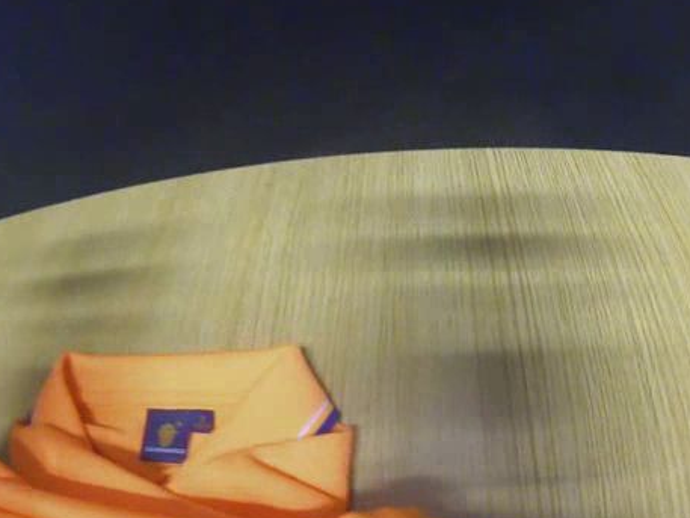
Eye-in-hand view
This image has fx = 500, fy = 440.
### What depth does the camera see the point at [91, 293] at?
approx. 28.9 cm

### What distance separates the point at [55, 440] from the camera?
approx. 19.6 cm

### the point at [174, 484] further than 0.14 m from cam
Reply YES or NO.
YES

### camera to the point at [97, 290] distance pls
approx. 28.9 cm

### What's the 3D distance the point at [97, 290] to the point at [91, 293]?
approx. 0.5 cm

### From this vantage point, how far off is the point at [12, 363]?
approx. 26.1 cm

